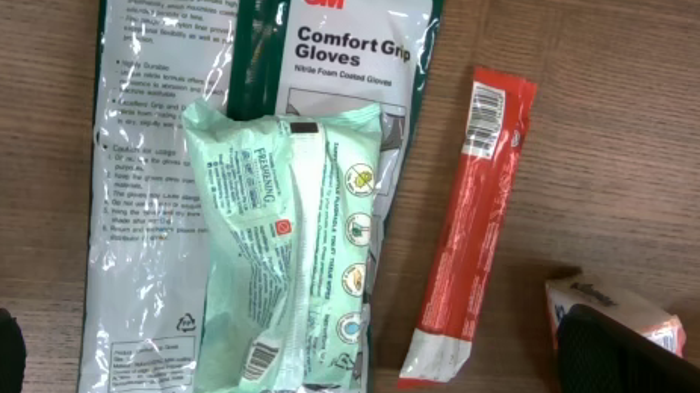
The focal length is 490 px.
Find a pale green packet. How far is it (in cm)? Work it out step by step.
Location: (281, 167)
Edges: (281, 117), (281, 389)
Apparent size = 389 - 117 = 272 px
True size: about 10.9 cm
Distance = focal length * true size / apparent size = 490 * 10.9 / 272 = 19.6 cm
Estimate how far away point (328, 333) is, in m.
0.19
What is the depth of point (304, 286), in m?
0.18
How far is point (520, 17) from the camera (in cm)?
22.5
